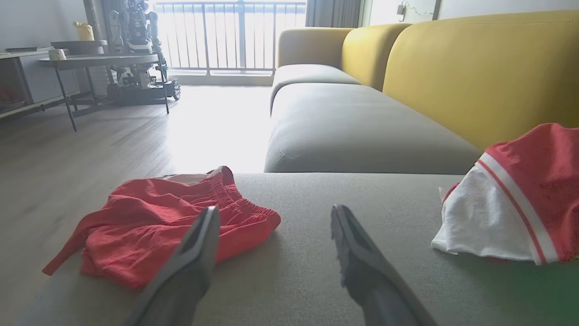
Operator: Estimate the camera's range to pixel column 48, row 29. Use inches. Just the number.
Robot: 90.5
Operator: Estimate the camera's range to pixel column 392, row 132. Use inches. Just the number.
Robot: 31.1
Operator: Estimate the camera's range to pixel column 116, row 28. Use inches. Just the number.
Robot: 94.4
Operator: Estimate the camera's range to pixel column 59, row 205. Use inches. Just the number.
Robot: 42.0
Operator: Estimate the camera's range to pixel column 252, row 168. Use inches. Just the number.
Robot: 55.8
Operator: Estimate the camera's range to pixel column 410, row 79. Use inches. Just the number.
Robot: 49.8
